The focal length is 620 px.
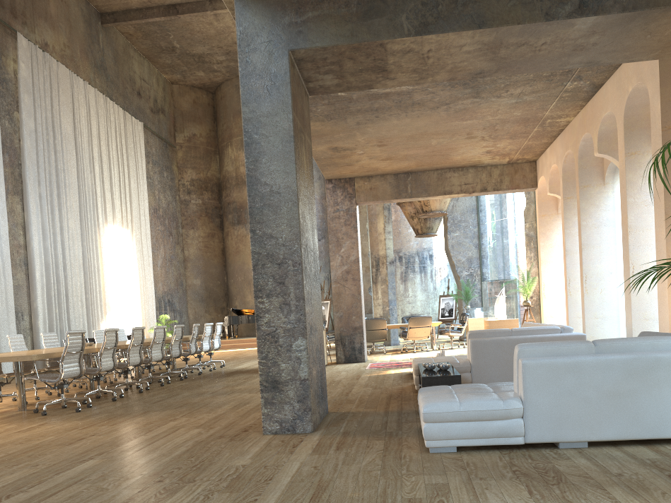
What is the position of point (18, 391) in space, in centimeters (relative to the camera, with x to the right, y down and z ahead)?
(-419, 183, 800)

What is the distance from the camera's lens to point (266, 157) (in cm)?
548

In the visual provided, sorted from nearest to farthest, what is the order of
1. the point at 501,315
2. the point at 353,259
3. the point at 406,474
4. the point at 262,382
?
the point at 406,474 < the point at 262,382 < the point at 353,259 < the point at 501,315

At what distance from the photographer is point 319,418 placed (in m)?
5.63

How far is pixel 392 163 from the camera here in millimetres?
12256

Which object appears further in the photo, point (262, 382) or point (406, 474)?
point (262, 382)

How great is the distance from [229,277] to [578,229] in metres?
20.3

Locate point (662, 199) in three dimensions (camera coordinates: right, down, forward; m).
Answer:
(3.49, -0.54, 6.81)

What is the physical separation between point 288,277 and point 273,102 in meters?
1.48

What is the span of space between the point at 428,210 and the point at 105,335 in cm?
1084

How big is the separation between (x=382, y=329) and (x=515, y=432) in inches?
429

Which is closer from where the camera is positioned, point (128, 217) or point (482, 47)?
point (482, 47)

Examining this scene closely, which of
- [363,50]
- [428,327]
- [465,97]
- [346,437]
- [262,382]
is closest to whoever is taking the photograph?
[346,437]

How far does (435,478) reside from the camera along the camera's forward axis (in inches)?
138

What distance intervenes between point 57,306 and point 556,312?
12656mm

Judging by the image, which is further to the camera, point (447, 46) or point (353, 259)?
point (353, 259)

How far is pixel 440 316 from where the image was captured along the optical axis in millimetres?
22050

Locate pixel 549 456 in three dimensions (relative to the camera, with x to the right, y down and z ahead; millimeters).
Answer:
(1388, 1320, 3885)

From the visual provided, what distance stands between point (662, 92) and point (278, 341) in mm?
4889

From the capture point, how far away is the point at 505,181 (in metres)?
12.9

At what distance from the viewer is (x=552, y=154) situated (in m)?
11.5

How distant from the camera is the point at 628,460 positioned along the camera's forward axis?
12.1 ft

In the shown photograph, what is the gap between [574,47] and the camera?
19.3 feet
